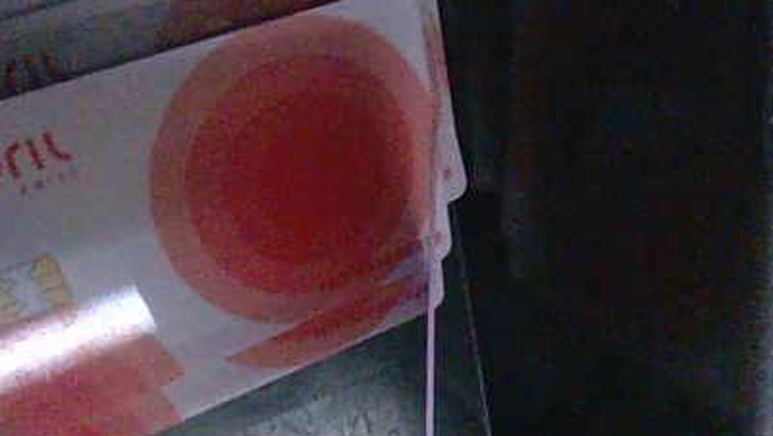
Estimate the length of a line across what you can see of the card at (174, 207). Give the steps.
Physical size ≈ 5.9 cm
Edges: (132, 64), (231, 397)
Size in the image = √((231 - 132)² + (397 - 64)²) = 347 px
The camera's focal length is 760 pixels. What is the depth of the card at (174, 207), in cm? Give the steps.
Depth = focal length × physical size / size in the image = 760 × 5.9 / 347 = 12.9 cm
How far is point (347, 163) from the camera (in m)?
0.135
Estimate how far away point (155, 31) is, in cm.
11.6
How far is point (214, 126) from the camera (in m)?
0.123
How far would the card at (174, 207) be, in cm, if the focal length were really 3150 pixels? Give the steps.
Depth = focal length × physical size / size in the image = 3150 × 5.9 / 347 = 53.6 cm
